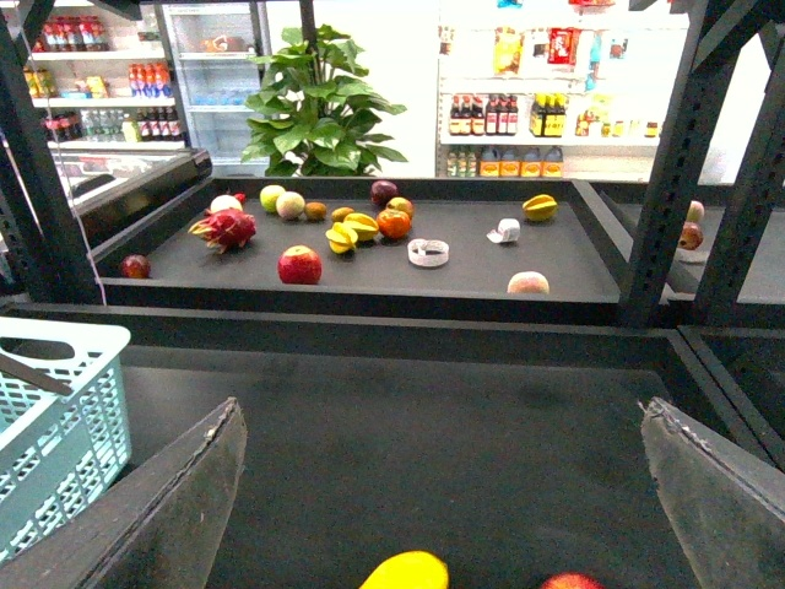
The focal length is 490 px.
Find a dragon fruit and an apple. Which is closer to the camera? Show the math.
Dragon fruit: at (227, 227), depth ≈ 123.2 cm
Apple: at (298, 263), depth ≈ 106.4 cm
Depths: 106.4 < 123.2
Closer: apple
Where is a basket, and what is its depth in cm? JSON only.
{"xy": [64, 444], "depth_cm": 50.6}
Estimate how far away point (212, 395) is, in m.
0.773
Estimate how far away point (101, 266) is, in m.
1.080
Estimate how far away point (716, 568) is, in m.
0.080
